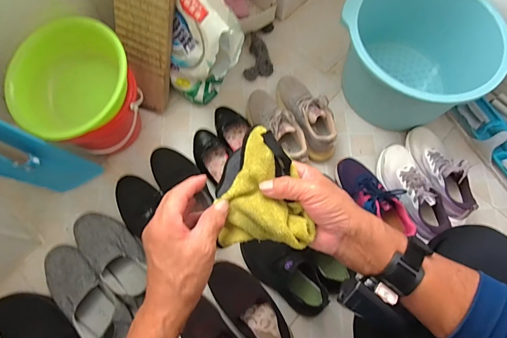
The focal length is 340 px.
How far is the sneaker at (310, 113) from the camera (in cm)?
88.1
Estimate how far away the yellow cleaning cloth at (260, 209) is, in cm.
39.4
